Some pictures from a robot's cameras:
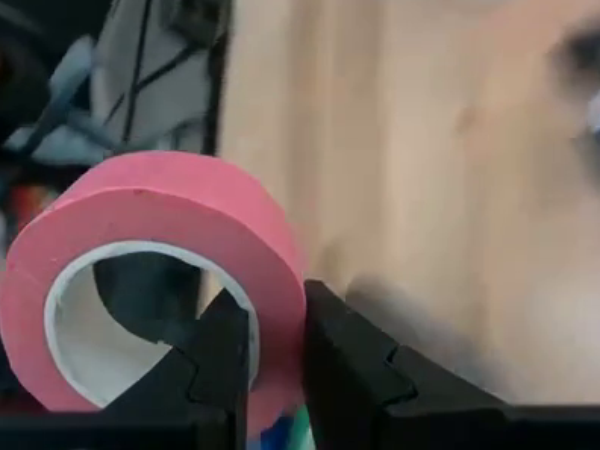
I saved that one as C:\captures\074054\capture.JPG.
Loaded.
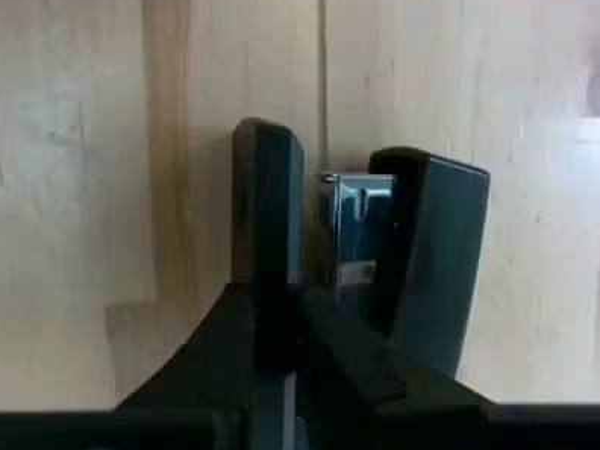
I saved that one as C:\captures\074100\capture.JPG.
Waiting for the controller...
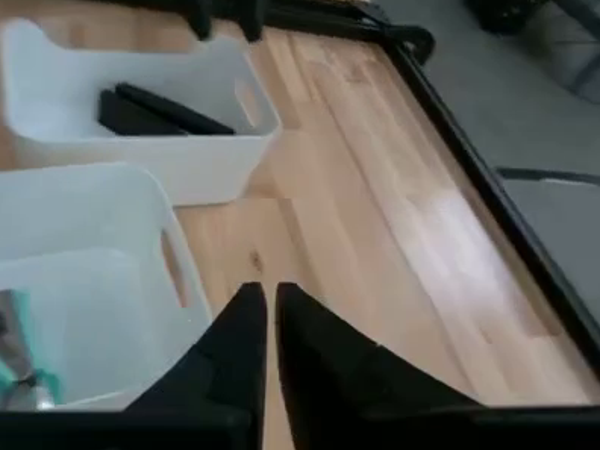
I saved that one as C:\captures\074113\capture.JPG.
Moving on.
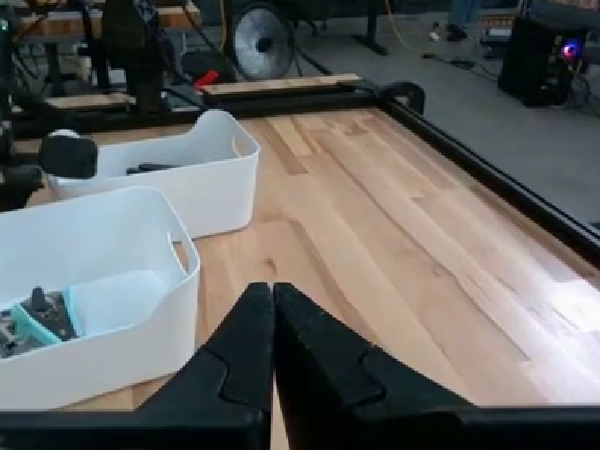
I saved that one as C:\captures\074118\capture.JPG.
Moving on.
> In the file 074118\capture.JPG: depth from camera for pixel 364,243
0.484m.
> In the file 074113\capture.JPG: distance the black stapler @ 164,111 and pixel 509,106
2.666m.
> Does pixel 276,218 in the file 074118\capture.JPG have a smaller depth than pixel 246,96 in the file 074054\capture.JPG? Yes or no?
No.
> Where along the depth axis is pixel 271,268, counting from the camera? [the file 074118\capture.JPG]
0.441m.
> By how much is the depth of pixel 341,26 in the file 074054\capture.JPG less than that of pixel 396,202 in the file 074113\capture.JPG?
0.189m.
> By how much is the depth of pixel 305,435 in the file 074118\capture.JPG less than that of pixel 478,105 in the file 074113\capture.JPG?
2.533m.
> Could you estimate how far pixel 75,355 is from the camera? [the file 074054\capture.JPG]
0.099m.
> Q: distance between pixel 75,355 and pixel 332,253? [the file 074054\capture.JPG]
0.185m.
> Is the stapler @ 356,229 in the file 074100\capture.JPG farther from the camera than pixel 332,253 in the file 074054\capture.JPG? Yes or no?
No.
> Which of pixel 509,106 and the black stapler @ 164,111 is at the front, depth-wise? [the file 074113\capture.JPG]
The black stapler @ 164,111.
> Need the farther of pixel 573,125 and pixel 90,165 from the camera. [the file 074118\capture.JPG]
Pixel 573,125.
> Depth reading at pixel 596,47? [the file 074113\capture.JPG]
3.426m.
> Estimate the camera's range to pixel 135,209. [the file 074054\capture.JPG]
0.084m.
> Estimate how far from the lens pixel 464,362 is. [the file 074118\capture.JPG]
0.362m.
